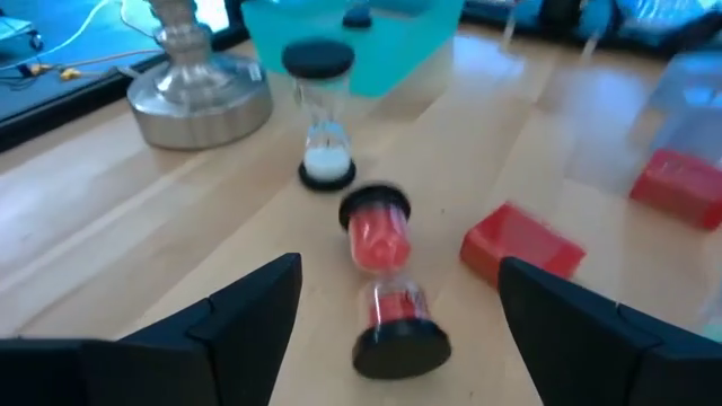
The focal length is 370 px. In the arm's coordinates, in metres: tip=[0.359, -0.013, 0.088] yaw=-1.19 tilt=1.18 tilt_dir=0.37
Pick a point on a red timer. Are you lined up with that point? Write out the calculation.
Red timer: at (402, 349)
Where the gripper would land if lowered straight down: (378, 397)
Gap right in the image ~ 0.009 m
Gap up in the image ~ 0.009 m
Image right, in the arm's axes = (cos(yaw), sin(yaw)) = (cos(-1.19), sin(-1.19)) = (0.372, -0.928)
Image up, in the arm's axes = (-sin(yaw), cos(yaw)) = (0.928, 0.372)
Move = gap right * image right + gap up * image up = 0.009 * (0.372, -0.928) + 0.009 * (0.928, 0.372) = (0.012, -0.005) m
Goal = tip + move = (0.359, -0.013) + (0.012, -0.005) = (0.371, -0.018) m
Distance to move = sqrt(0.012**2 + (-0.005)**2) = 0.013 m
Lined up (within 0.02 m)? 0.013 < 0.02, so yes
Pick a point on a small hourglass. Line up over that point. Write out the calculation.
Small hourglass: at (317, 56)
Where the gripper would land if lowered straight down: (378, 397)
Gap right in the image ~ -0.039 m
Gap up in the image ~ 0.159 m
Image right, in the arm's axes = (cos(yaw), sin(yaw)) = (cos(-1.19), sin(-1.19)) = (0.372, -0.928)
Image up, in the arm's axes = (-sin(yaw), cos(yaw)) = (0.928, 0.372)
Move = gap right * image right + gap up * image up = -0.039 * (0.372, -0.928) + 0.159 * (0.928, 0.372) = (0.133, 0.095) m
Goal = tip + move = (0.359, -0.013) + (0.133, 0.095) = (0.492, 0.082) m
Distance to move = sqrt(0.133**2 + 0.095**2) = 0.163 m
Lined up already (within 0.02 m)? 0.163 >= 0.02, so no
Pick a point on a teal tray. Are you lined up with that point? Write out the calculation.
Teal tray: at (412, 27)
Where the gripper would land if lowered straight down: (378, 397)
Gap right in the image ~ 0.040 m
Gap up in the image ~ 0.340 m
Image right, in the arm's axes = (cos(yaw), sin(yaw)) = (cos(-1.19), sin(-1.19)) = (0.372, -0.928)
Image up, in the arm's axes = (-sin(yaw), cos(yaw)) = (0.928, 0.372)
Move = gap right * image right + gap up * image up = 0.040 * (0.372, -0.928) + 0.340 * (0.928, 0.372) = (0.330, 0.089) m
Goal = tip + move = (0.359, -0.013) + (0.330, 0.089) = (0.689, 0.076) m
Distance to move = sqrt(0.330**2 + 0.089**2) = 0.342 m
Lined up (within 0.02 m)? 0.342 >= 0.02, so no
